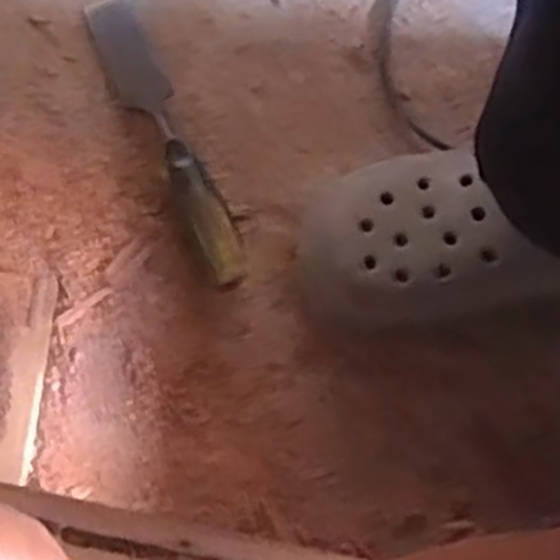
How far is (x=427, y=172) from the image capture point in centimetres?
59.6

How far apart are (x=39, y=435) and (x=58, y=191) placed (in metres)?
0.159

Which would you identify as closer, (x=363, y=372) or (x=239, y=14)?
(x=363, y=372)

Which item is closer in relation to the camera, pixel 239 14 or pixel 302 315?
pixel 302 315

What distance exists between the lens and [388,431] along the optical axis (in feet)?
1.946

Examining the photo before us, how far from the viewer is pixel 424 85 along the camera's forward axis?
2.208 ft

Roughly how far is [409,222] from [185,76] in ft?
0.642

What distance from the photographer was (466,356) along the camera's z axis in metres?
0.612

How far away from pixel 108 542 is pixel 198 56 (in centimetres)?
35.7

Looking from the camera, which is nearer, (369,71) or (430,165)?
(430,165)

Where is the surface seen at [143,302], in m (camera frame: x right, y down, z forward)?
(-0.089, 0.015, 0.591)

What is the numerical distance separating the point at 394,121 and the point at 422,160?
0.218 feet

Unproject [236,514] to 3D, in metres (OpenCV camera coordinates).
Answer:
(-0.028, 0.137, 0.569)

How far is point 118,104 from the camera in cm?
62.9

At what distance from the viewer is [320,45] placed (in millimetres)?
671

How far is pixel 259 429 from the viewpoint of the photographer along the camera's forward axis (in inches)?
22.96

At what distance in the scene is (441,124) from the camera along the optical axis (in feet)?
2.176

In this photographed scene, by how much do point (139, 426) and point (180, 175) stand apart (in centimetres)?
16.0

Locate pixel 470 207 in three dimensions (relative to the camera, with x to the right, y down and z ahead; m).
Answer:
(0.116, -0.046, 0.578)

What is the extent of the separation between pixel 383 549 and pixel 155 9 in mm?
396

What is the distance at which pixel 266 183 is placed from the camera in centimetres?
63.0
